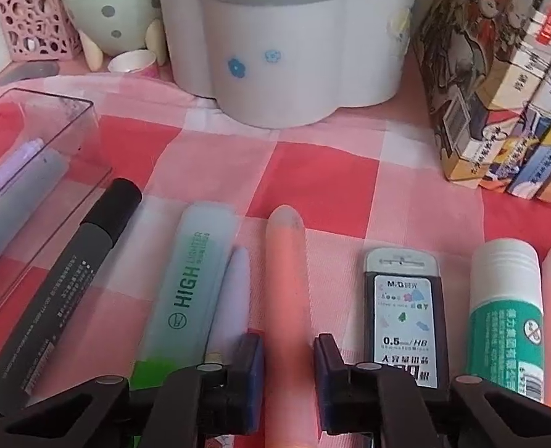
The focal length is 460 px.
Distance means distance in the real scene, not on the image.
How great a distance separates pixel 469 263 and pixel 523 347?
0.200ft

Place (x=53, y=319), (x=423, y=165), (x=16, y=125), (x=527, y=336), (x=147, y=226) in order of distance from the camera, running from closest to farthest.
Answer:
(x=527, y=336)
(x=53, y=319)
(x=147, y=226)
(x=423, y=165)
(x=16, y=125)

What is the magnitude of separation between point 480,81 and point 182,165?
154mm

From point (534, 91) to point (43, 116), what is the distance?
0.271m

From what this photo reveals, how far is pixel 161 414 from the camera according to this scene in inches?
2.94

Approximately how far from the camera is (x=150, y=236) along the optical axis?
0.674 ft

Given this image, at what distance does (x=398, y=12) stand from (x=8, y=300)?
0.780ft

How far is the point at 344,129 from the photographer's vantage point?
0.248 meters

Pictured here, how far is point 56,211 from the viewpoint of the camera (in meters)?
0.216

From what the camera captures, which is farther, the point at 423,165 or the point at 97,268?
the point at 423,165

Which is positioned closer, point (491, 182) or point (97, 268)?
point (97, 268)

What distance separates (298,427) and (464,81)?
18.7 centimetres

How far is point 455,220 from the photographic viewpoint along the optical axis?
20.8 centimetres

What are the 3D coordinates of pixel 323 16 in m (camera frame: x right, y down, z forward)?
(0.022, -0.098, 0.201)

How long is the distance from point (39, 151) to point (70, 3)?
0.118 m

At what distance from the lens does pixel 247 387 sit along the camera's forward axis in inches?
3.83

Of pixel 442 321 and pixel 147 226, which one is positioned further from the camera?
pixel 147 226

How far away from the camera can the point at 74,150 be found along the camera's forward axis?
233 millimetres

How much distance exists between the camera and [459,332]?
0.546ft

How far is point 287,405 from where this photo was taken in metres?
0.125

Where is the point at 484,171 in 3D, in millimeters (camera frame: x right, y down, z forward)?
(104, -27, 213)

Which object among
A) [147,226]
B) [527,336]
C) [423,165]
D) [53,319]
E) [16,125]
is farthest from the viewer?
[16,125]

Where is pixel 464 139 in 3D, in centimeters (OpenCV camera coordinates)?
(9.2, -4.2, 20.9)
